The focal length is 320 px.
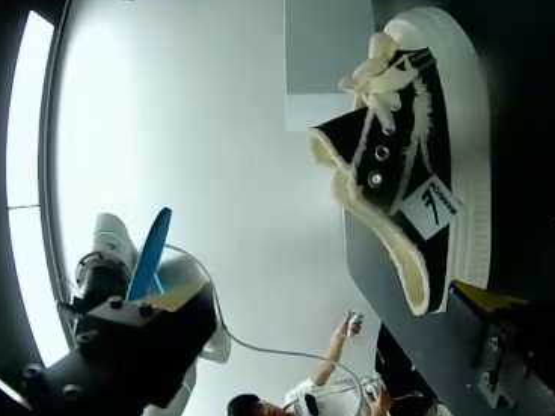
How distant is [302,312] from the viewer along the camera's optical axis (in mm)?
1682

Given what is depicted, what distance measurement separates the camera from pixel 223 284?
1671 mm

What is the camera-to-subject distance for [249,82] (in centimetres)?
161.4

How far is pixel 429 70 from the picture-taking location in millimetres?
188

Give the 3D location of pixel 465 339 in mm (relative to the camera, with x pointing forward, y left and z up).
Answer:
(85, -59, -46)

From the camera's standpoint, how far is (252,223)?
165.5 cm

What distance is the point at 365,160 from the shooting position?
200 mm

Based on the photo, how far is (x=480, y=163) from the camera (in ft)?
0.607

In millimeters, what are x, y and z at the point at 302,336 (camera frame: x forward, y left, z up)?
(1690, -117, -729)

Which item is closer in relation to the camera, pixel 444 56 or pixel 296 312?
pixel 444 56

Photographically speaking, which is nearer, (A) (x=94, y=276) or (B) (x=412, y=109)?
(B) (x=412, y=109)

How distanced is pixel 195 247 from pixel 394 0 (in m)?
1.541

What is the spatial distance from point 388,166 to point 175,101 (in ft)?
5.424

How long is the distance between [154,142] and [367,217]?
164.6 centimetres

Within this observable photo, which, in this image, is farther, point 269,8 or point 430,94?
point 269,8

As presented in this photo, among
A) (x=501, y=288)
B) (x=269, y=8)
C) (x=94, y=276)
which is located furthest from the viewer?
(x=269, y=8)

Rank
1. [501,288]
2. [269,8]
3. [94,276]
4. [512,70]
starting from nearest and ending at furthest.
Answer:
1. [512,70]
2. [501,288]
3. [94,276]
4. [269,8]

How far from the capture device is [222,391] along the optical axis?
1.696 meters

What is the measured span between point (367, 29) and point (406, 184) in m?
0.340

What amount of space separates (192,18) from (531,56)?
1902 millimetres

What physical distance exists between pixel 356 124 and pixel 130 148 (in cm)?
170.7

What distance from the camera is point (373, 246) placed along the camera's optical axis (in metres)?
0.554

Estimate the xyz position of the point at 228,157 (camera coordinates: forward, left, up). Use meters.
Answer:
(1.637, 0.260, 0.258)
